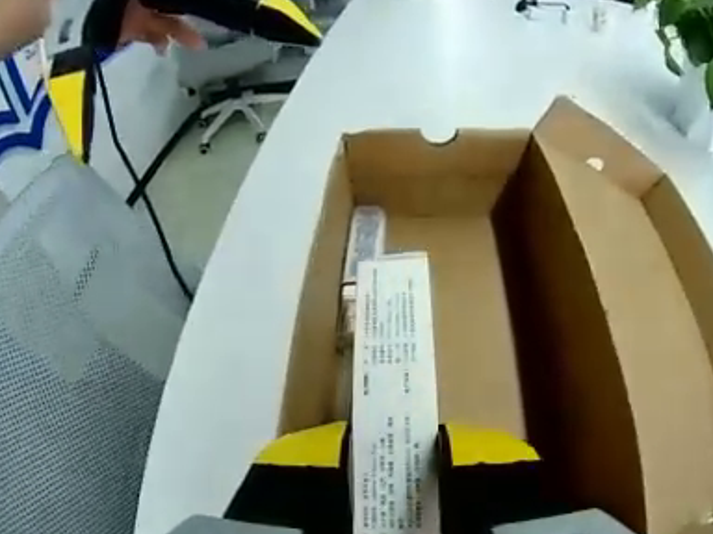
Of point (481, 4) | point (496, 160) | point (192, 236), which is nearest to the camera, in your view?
point (496, 160)

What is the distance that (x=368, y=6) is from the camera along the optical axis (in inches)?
36.65

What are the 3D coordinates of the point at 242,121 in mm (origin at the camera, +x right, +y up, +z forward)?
(-680, 840, 2104)

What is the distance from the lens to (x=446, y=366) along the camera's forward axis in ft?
0.827

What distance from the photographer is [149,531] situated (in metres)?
0.195

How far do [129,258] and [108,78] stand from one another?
1.693m

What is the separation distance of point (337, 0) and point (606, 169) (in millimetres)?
3227

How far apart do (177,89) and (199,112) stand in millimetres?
209

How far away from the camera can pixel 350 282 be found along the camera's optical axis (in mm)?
275

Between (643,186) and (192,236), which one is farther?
(192,236)

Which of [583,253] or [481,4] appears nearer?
[583,253]

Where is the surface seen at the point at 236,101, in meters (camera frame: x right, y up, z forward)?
(-0.690, 0.921, 1.986)

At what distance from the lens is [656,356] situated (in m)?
0.166

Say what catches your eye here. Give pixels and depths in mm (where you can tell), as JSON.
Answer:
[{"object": "open box", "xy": [617, 317], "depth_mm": 168}, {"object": "silver tube", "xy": [362, 253]}, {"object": "grey mesh chair", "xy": [4, 429]}]

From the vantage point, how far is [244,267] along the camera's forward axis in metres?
0.335

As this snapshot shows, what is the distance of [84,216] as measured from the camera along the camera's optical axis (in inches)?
9.75

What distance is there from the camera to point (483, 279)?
29.4 centimetres

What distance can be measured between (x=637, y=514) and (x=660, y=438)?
4.1 centimetres
